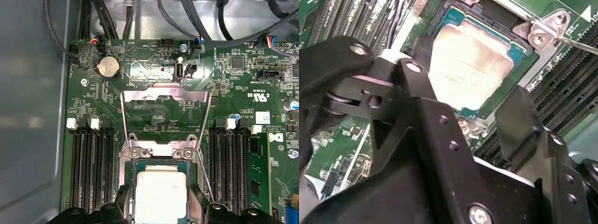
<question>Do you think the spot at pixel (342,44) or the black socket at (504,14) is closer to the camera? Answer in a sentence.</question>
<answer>That would be the spot at pixel (342,44).</answer>
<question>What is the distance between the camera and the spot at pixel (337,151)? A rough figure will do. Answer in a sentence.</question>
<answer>Its depth is about 21 centimetres.</answer>
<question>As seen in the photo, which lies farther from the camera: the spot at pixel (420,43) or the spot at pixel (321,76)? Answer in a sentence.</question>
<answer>The spot at pixel (420,43) is deeper.</answer>
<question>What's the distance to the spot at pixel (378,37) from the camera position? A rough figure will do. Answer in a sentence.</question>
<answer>Its depth is about 15 centimetres.</answer>
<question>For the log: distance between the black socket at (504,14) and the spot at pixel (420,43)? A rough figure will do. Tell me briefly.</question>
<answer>Straight line: 4 centimetres.</answer>
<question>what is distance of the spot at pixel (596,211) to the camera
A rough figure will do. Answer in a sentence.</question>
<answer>That's 10 centimetres.</answer>
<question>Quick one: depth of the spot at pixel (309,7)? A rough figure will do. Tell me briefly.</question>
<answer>Somewhere near 13 centimetres.</answer>
